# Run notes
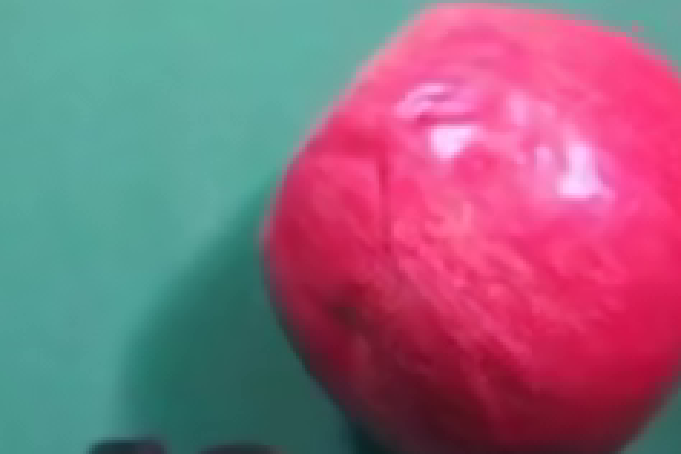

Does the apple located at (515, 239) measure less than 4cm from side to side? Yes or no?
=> no
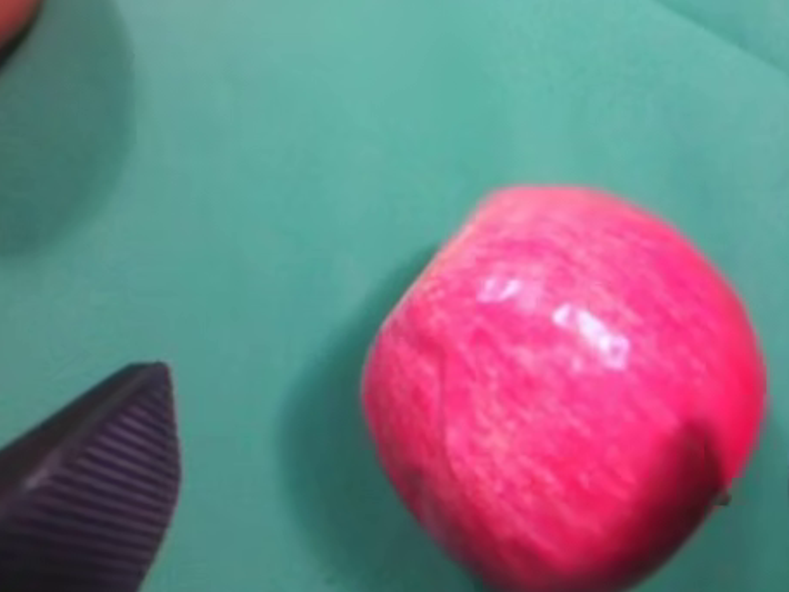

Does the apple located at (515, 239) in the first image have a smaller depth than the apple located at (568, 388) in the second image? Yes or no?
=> no
